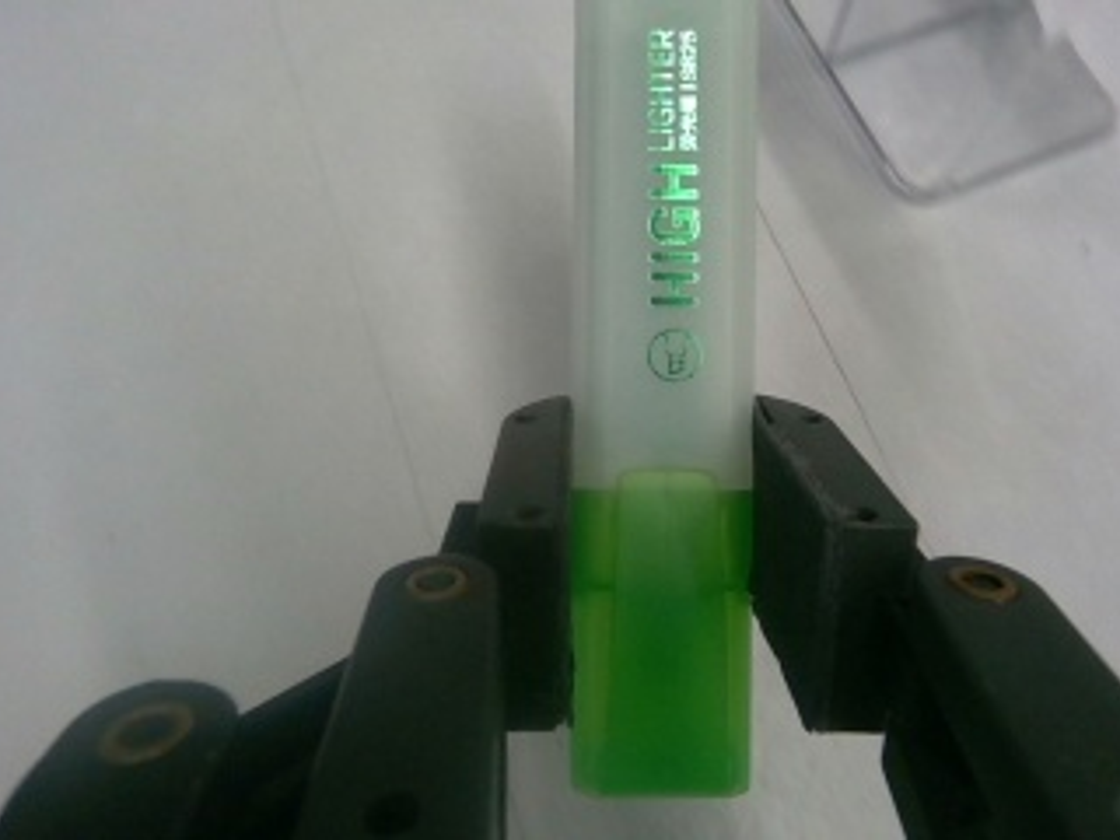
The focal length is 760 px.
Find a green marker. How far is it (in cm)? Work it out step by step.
Location: (663, 99)
Opposite edges: (577, 396), (752, 398)
Size in pixels = sqrt((752 - 577)^2 + (398 - 396)^2) = 175 px
Actual size: about 2.0 cm
Depth = focal length * actual size / size in pixels = 760 * 2.0 / 175 = 8.7 cm
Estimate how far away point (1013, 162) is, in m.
0.174
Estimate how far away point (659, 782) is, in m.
0.086
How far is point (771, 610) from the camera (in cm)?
8.4
